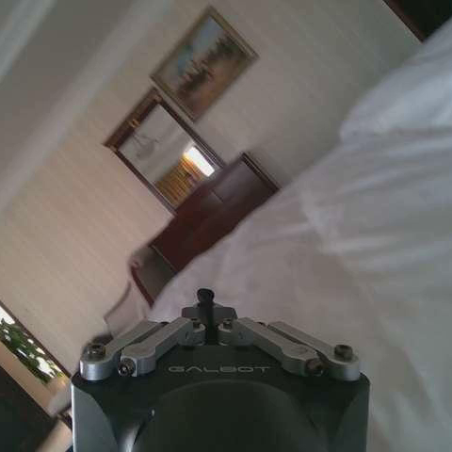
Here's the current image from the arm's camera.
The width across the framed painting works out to 0.81m.
